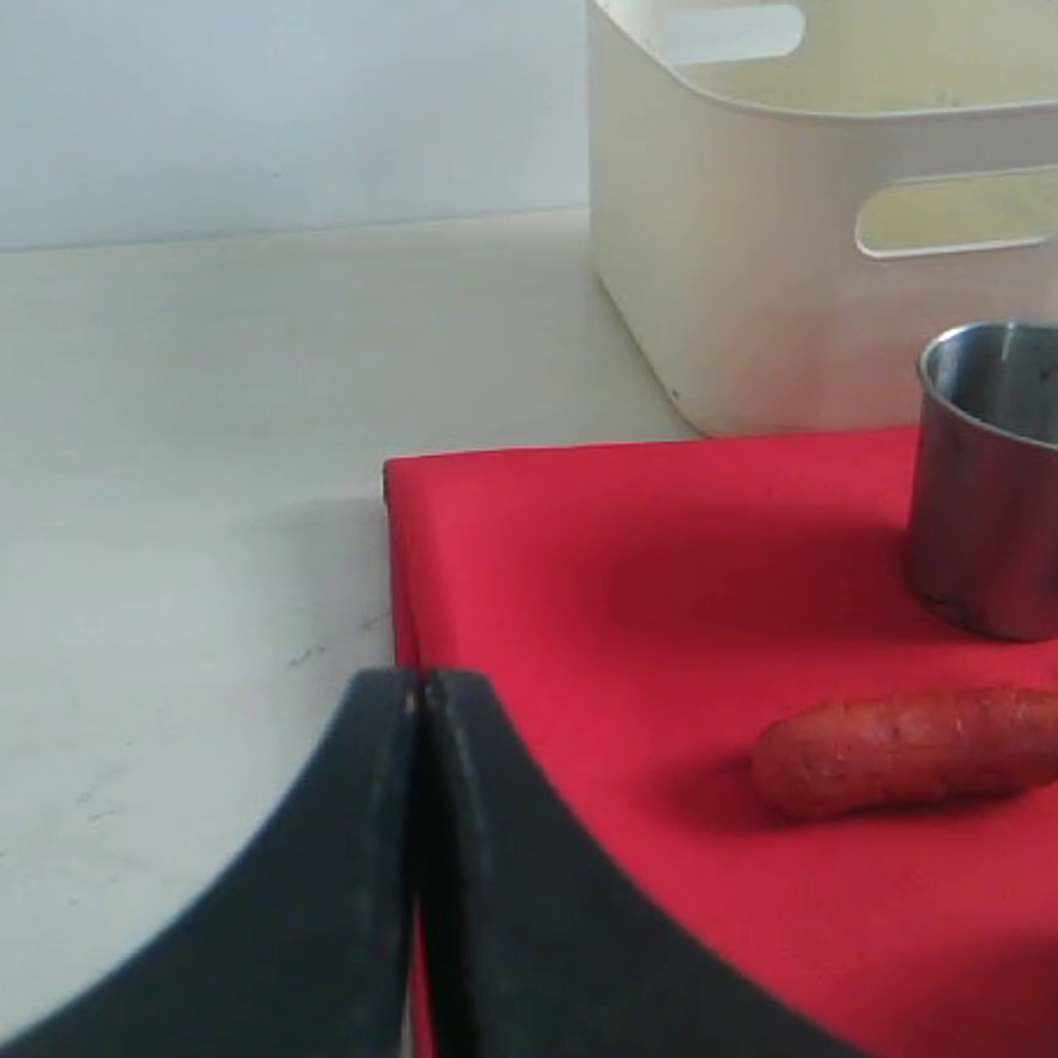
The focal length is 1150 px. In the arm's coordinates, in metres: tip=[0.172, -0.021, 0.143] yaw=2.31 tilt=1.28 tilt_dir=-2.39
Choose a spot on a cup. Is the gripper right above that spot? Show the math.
Cup: at (1033, 475)
Spot straight below the gripper: below the image
Offset right in the image ≈ 0.175 m
Offset up in the image ≈ 0.190 m
Image right, in the arm's axes = (cos(yaw), sin(yaw)) = (cos(2.31), sin(2.31)) = (-0.674, 0.739)
Image up, in the arm's axes = (-sin(yaw), cos(yaw)) = (-0.739, -0.674)
Move = offset right × image right + offset up × image up = 0.175 × (-0.674, 0.739) + 0.190 × (-0.739, -0.674) = (-0.258, 0.001) m
New position = tip + move = (0.172, -0.021) + (-0.258, 0.001) = (-0.086, -0.020) m
Distance to move = √((-0.258)² + 0.001²) = 0.258 m
Lined up (within 0.02 m)? 0.258 ≥ 0.02, so no
